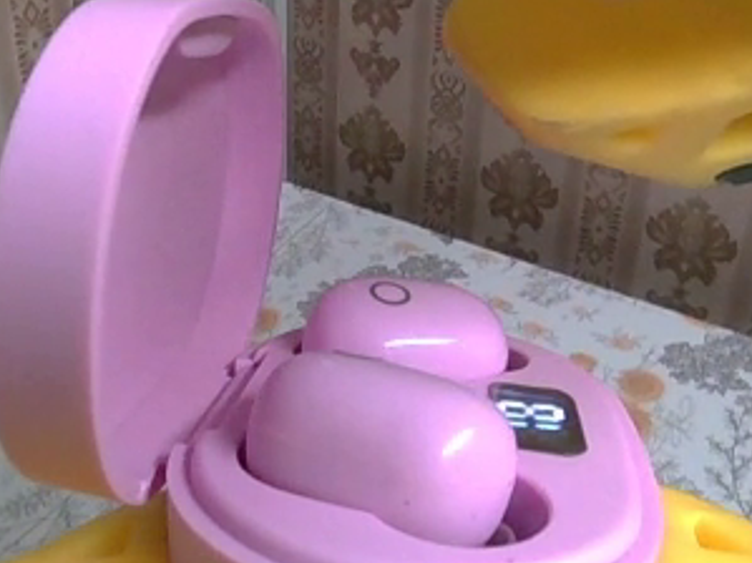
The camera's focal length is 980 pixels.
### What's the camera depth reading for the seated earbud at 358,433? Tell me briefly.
The seated earbud at 358,433 sits 69 millimetres from the camera.

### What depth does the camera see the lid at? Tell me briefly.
Relative to the camera, the lid sits at a depth of 60 millimetres.

